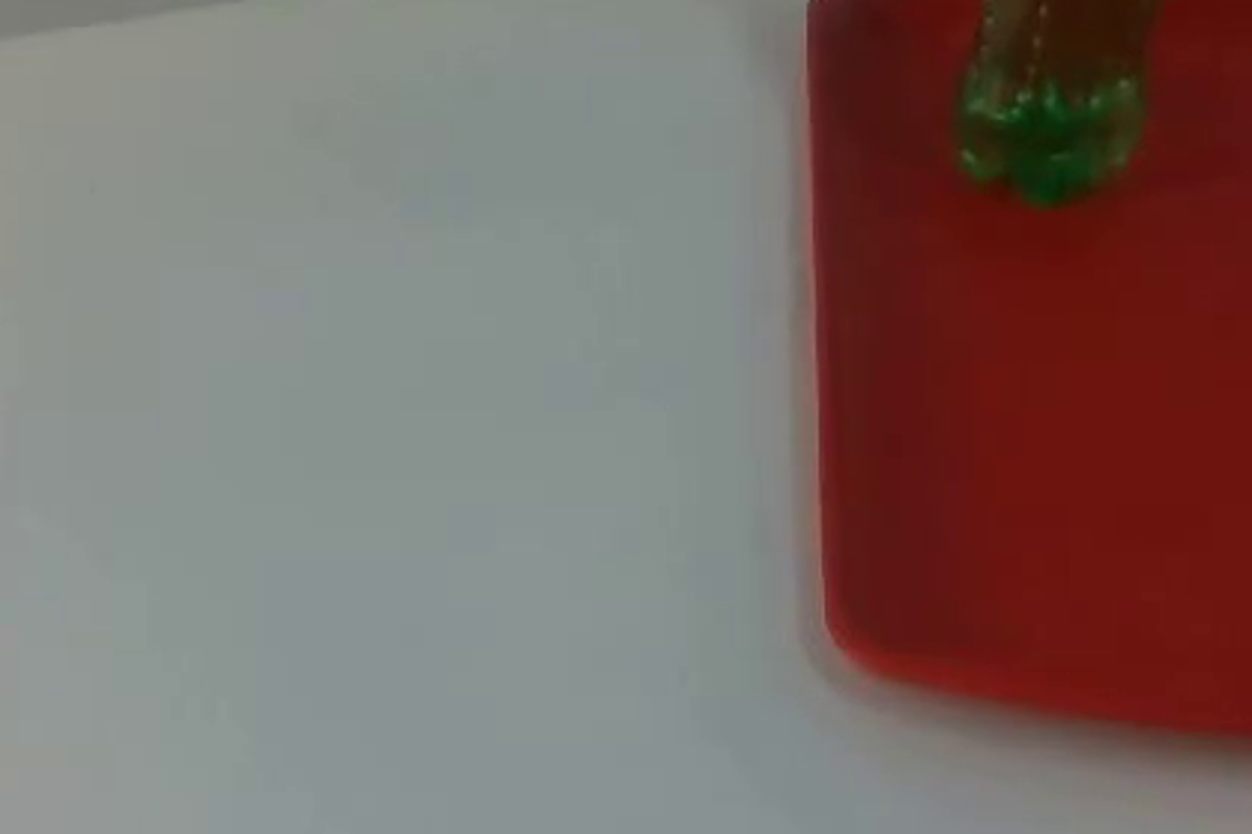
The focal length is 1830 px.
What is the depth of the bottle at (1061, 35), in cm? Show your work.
Physical span ≈ 5.1 cm
Edge pixels: (982, 24), (1144, 47)
Span in the image = √((1144 - 982)² + (47 - 24)²) = 164 px
Depth = focal length · physical span / span in the image = 1830 · 5.1 / 164 = 56.9 cm
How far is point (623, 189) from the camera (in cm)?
64.2
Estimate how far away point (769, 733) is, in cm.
48.8
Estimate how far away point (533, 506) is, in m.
0.546
